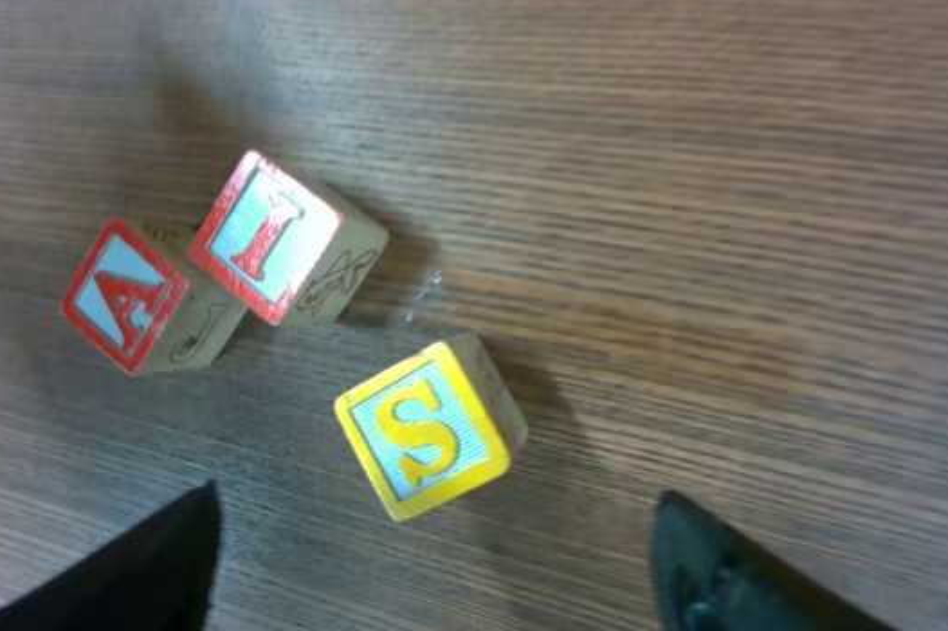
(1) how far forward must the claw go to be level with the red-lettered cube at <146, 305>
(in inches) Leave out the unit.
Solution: 2.2
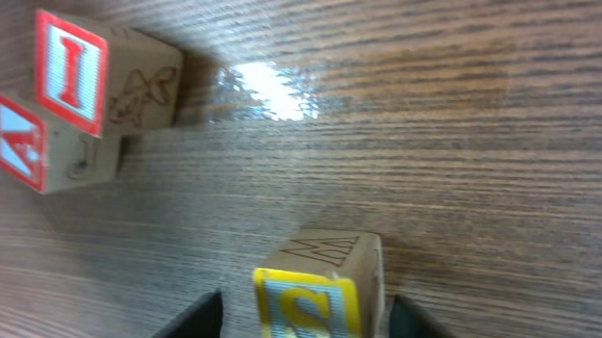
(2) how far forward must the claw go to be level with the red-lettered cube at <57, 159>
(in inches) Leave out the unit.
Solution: 1.6
